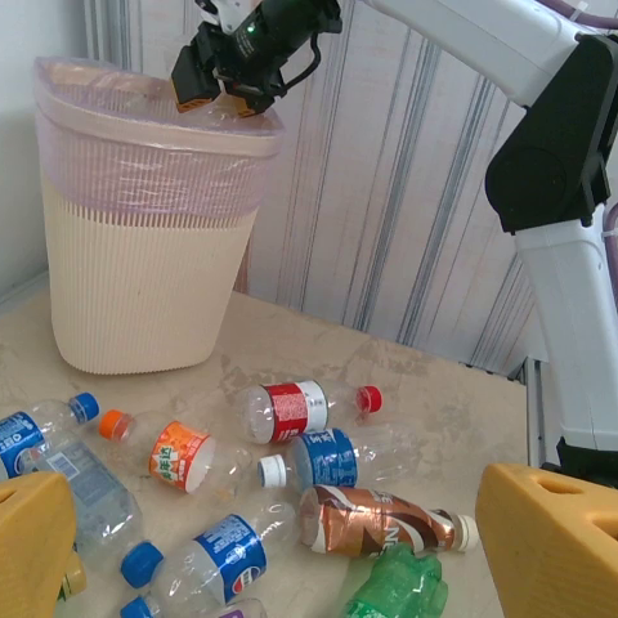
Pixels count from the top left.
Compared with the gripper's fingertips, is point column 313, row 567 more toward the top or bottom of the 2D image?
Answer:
bottom
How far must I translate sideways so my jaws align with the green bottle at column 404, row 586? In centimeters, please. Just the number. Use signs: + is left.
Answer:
-10.6
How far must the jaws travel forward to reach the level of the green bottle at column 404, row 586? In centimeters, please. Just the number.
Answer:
18.4
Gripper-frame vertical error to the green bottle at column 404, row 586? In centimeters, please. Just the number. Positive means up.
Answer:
-29.4
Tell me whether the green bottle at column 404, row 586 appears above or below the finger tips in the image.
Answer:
below
